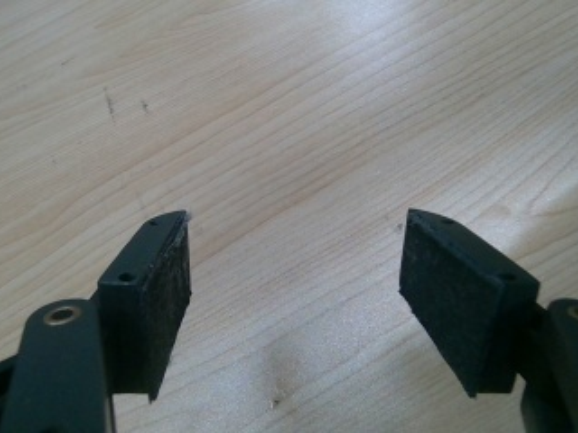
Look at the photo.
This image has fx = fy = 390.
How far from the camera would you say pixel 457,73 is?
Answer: Looks like 20.0 centimetres.
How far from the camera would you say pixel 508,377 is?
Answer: Looks like 7.7 centimetres.
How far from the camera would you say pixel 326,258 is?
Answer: Looks like 16.2 centimetres.
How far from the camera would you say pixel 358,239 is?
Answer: Looks like 16.4 centimetres.
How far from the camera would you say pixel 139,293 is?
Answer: Looks like 6.9 centimetres.
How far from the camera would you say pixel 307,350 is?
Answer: Looks like 14.5 centimetres.
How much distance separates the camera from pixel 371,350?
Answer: About 14.1 centimetres from the camera.
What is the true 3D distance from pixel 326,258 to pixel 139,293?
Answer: roughly 10.2 centimetres
